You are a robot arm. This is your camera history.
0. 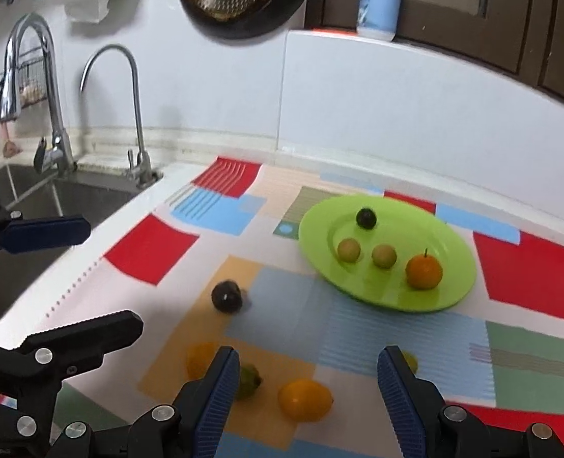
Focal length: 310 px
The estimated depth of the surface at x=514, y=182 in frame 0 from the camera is 397 mm.
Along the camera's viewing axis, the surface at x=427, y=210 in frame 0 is 440 mm out.
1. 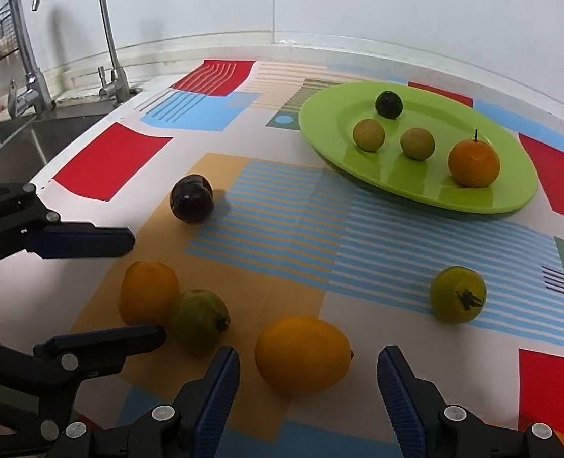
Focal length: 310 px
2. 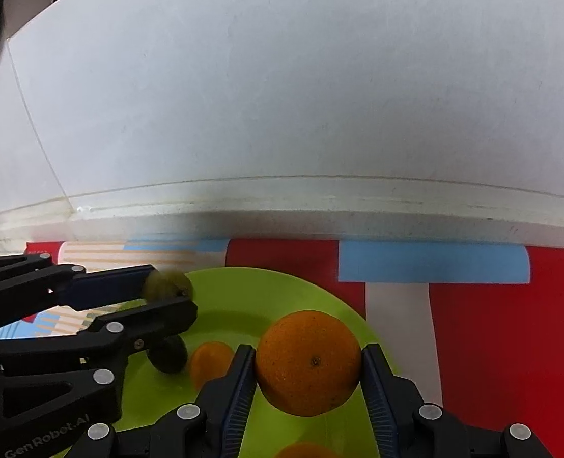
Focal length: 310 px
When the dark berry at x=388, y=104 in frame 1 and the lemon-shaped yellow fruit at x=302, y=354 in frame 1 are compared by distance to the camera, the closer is the lemon-shaped yellow fruit.
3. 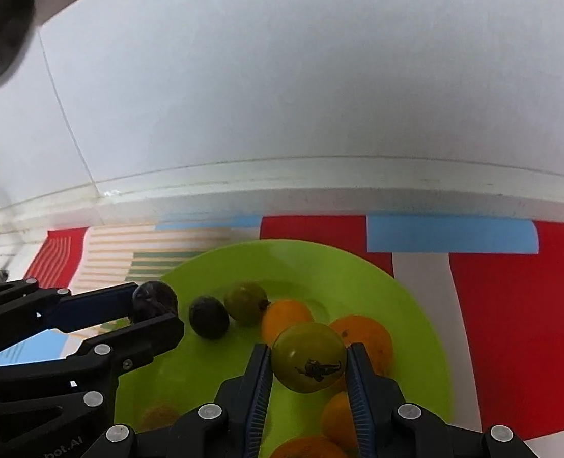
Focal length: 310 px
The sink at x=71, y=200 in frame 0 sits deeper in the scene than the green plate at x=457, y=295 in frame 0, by 307 mm.
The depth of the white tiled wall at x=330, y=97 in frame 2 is 182 mm.
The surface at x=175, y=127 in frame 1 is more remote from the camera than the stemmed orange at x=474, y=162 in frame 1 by 105 mm.
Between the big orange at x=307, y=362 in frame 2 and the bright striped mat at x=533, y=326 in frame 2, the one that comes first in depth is the big orange.
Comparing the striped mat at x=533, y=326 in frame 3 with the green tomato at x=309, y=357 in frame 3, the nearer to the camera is the green tomato.
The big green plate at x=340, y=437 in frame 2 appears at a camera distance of 130 mm.
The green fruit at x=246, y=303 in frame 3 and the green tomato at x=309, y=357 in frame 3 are 92 mm apart.
